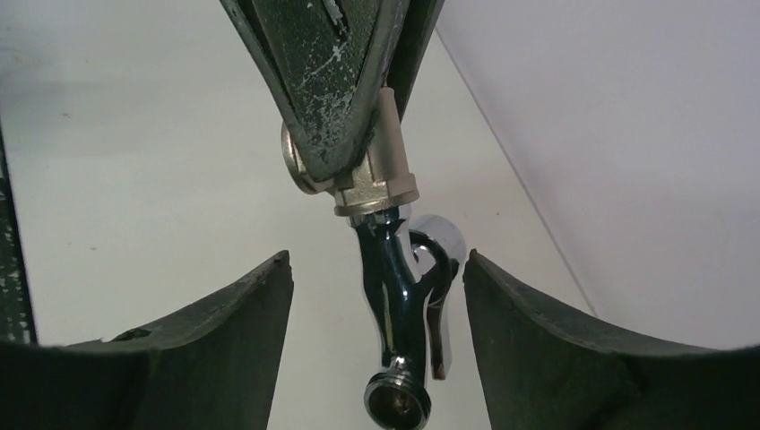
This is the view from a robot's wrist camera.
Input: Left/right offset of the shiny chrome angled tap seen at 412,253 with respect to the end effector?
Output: 1.0 cm to the right
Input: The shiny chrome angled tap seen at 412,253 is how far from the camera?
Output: 10.8 cm
